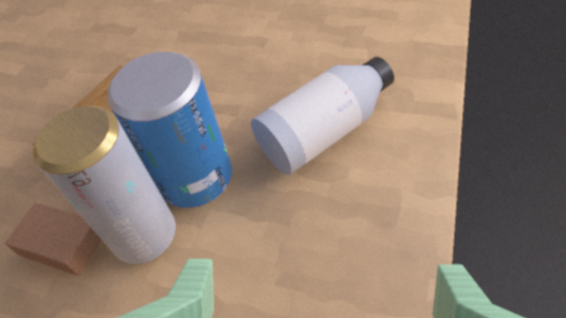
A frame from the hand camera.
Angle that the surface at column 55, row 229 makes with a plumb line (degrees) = 90°
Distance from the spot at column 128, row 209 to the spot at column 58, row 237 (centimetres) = 9.4 centimetres
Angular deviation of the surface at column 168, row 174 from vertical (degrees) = 0°
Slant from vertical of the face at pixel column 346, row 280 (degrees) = 90°
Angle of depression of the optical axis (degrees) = 54°
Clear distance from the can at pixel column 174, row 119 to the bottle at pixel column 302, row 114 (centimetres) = 2.7 centimetres
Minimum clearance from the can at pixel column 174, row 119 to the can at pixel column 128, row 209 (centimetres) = 0.5 centimetres
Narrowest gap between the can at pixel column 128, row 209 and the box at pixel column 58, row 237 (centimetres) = 0.8 centimetres
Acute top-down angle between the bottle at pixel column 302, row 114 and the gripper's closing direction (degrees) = 39°
